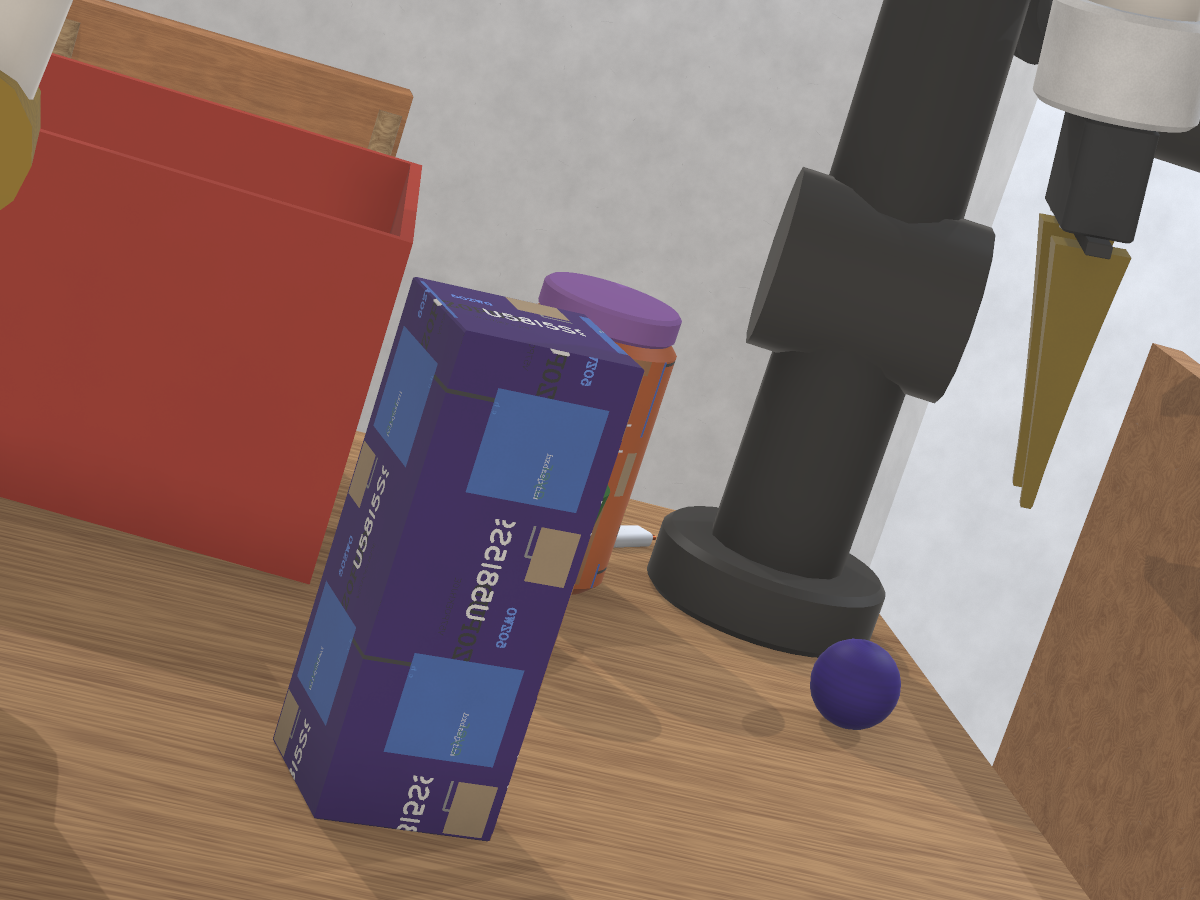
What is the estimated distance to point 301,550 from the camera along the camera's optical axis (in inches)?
50.46

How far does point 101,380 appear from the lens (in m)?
1.25

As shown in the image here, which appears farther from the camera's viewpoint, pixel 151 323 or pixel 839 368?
pixel 839 368

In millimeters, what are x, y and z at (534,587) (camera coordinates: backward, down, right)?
(-1036, 52, -25)

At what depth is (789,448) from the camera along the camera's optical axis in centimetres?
140.9

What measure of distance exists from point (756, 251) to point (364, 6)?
2.581 feet

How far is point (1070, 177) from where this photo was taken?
3.768 ft

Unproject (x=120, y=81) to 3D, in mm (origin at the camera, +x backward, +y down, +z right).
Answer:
(-1411, -189, -246)

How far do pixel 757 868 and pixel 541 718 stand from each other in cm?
13.6

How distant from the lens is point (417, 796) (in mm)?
1051

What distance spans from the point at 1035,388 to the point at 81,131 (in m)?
0.53

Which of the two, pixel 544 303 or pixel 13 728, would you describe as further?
pixel 544 303

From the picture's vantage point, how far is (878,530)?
2.61 metres

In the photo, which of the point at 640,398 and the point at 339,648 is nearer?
the point at 339,648

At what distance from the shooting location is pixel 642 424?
1369 mm

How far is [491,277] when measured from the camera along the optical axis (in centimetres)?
466.7

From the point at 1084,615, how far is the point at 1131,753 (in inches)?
4.80
